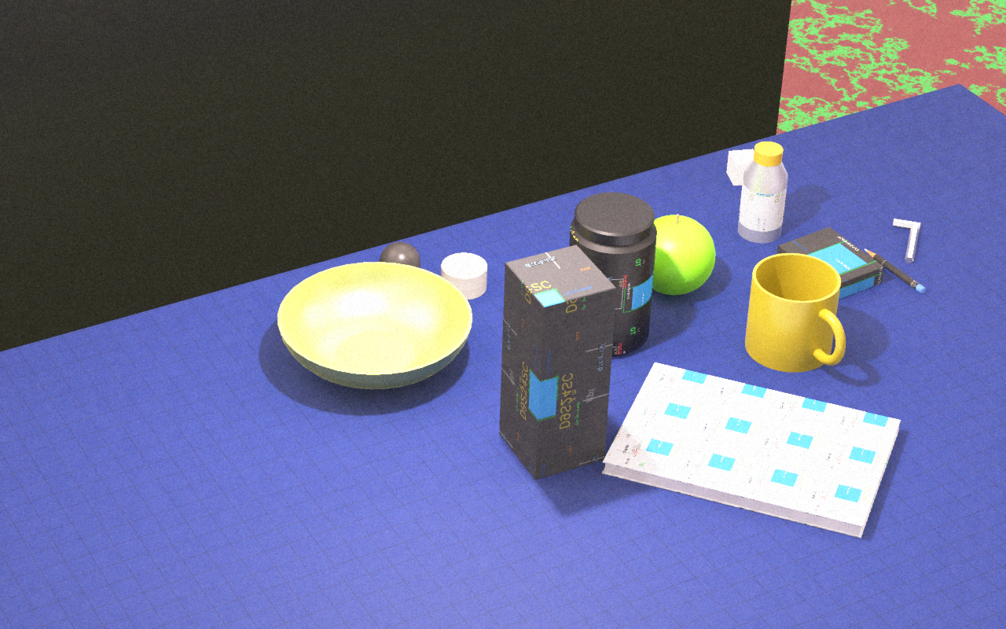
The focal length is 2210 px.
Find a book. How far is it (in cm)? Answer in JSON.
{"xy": [754, 449], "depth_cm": 205.5}
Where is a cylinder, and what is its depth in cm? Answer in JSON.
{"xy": [466, 274], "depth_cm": 225.4}
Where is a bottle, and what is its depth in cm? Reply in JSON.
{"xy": [763, 195], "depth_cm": 233.2}
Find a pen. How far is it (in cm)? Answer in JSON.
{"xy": [897, 272], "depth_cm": 231.6}
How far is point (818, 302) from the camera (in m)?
2.134
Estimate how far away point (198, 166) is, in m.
2.612
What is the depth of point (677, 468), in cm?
202.9
